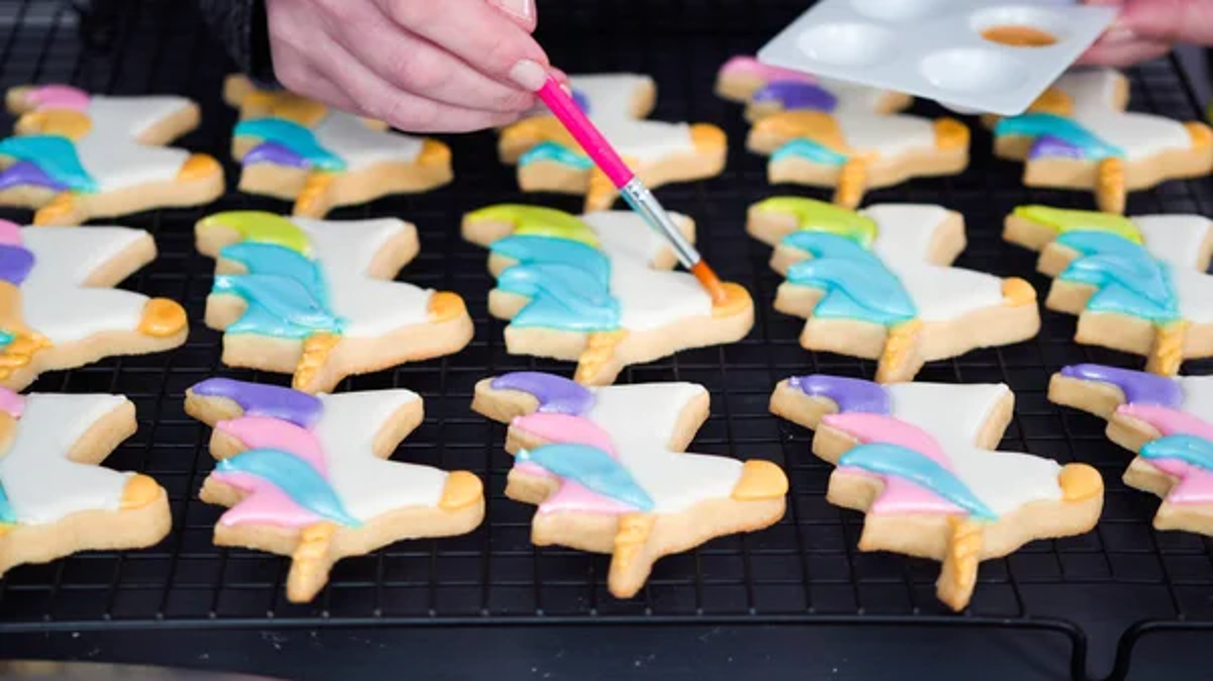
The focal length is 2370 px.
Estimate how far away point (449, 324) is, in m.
0.703
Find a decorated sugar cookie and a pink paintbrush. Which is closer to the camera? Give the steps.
Decorated sugar cookie: pixel (937, 473), depth ~ 64.5 cm
Pink paintbrush: pixel (627, 182), depth ~ 71.5 cm
Comparison: 64.5 < 71.5
Closer: decorated sugar cookie
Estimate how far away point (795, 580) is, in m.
0.634
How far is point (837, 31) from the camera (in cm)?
79.1
